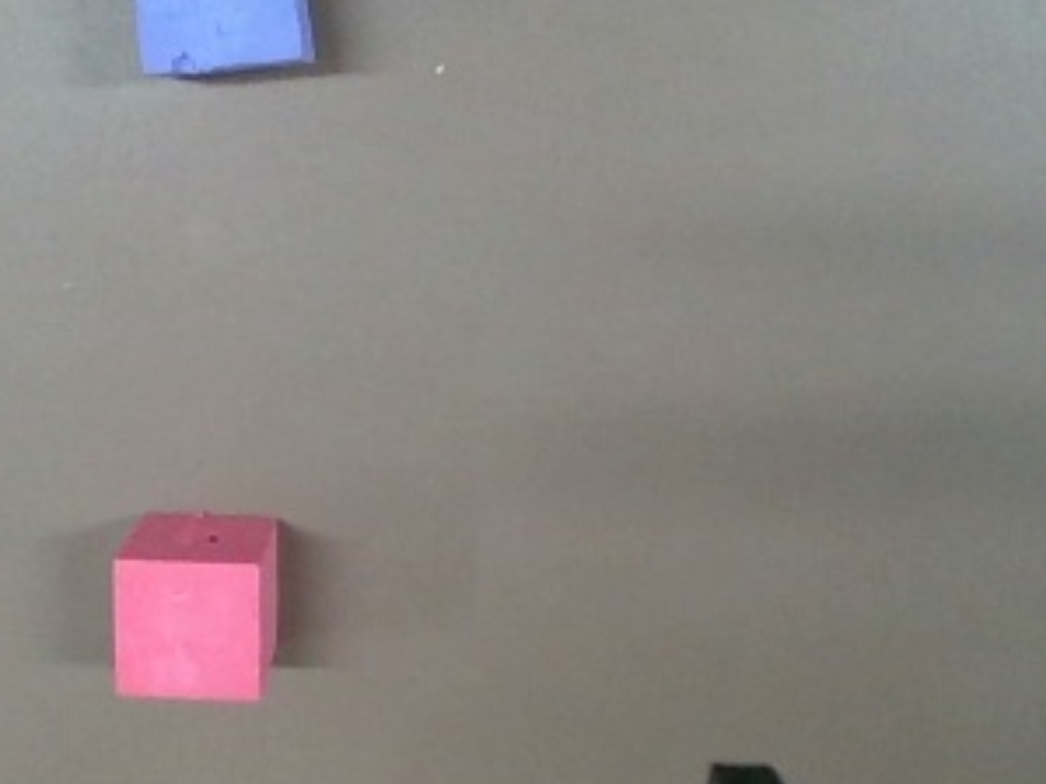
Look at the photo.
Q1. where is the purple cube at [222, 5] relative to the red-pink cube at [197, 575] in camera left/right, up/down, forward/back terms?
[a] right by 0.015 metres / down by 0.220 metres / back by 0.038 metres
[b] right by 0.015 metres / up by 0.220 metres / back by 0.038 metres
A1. [b]

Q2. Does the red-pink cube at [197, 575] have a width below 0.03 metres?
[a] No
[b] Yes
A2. [a]

